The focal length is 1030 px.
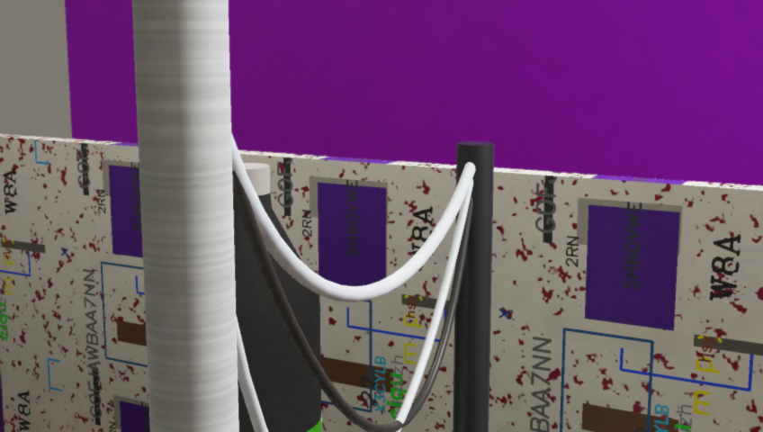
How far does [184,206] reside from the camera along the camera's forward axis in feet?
0.926

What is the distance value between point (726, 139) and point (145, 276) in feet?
11.154

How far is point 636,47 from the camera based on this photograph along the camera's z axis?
3.609 m

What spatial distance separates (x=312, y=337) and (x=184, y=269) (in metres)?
0.329

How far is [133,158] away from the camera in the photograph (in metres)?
0.947

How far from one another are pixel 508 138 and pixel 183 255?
376.1 centimetres

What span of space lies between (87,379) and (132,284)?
0.123 m

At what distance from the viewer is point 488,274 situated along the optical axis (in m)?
0.564

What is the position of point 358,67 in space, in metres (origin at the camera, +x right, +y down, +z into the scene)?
(-0.099, -0.637, 4.422)

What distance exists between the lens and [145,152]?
0.931ft

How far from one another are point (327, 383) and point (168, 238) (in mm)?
127

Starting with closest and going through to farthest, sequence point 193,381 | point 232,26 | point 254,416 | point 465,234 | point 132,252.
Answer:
point 193,381
point 254,416
point 465,234
point 132,252
point 232,26

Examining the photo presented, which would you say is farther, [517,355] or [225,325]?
[517,355]

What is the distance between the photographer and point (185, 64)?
27.6cm

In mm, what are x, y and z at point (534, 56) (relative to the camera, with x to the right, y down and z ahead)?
(575, -602, 3872)

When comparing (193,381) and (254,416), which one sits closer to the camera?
(193,381)

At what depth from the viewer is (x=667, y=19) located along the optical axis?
3525mm

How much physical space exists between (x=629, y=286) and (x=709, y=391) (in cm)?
9.1

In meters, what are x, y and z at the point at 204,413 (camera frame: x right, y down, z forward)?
(-0.051, 0.056, 0.294)

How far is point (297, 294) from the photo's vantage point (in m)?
0.597

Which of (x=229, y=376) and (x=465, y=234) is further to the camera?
(x=465, y=234)

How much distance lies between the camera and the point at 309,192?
0.858 m

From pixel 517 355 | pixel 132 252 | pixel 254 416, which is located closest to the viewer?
pixel 254 416
